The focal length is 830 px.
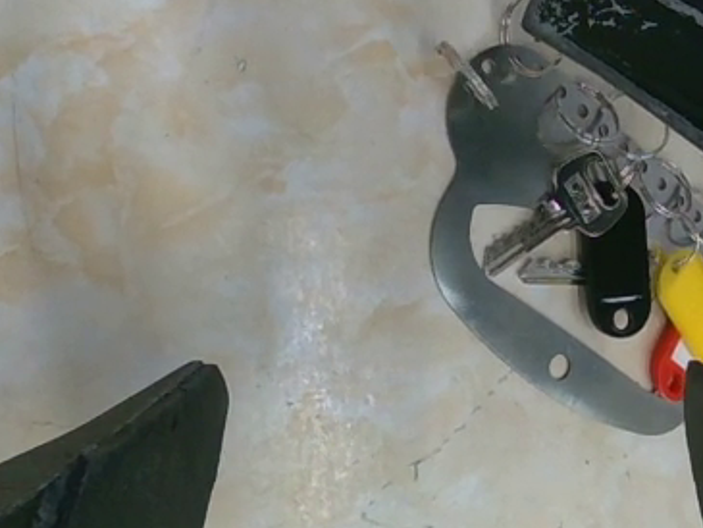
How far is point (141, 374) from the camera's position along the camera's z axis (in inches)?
7.80

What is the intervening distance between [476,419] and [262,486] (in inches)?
2.55

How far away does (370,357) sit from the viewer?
0.223m

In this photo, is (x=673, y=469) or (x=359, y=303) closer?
(x=359, y=303)

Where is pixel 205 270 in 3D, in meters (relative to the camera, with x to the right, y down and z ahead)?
(-0.034, 0.002, 0.204)

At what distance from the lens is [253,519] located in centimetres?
21.1

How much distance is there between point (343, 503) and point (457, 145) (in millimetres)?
102

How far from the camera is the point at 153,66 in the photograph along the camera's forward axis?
7.76 inches

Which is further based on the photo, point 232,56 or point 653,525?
point 653,525

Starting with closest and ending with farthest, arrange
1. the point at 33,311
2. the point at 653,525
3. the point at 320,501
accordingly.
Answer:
the point at 33,311, the point at 320,501, the point at 653,525

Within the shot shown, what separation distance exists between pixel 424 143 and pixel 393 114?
12 mm

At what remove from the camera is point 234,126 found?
205 millimetres

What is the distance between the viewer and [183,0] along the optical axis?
199 mm

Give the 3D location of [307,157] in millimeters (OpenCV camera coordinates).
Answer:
(-11, -27, 214)

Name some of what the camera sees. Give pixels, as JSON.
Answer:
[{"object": "keyring", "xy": [451, 266]}]

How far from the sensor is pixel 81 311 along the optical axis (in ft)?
0.631

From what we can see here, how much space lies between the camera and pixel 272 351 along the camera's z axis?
0.211 metres

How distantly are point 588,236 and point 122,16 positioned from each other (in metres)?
0.141
